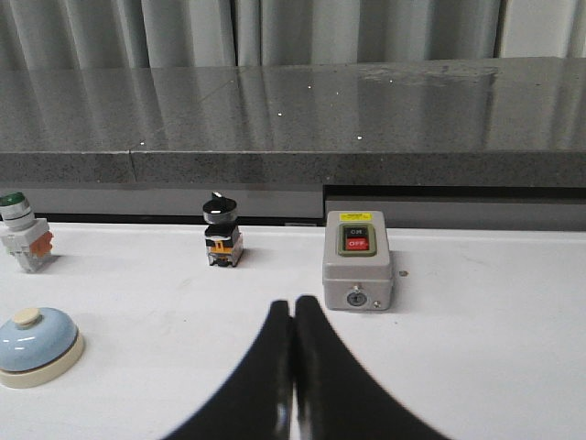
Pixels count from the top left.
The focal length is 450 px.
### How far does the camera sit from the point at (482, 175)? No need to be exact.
0.47 m.

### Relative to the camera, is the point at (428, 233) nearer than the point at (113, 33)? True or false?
True.

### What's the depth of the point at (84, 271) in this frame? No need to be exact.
0.47 m.

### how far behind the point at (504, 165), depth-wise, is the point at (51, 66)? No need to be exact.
0.73 m.

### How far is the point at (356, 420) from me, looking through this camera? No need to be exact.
0.06 m.

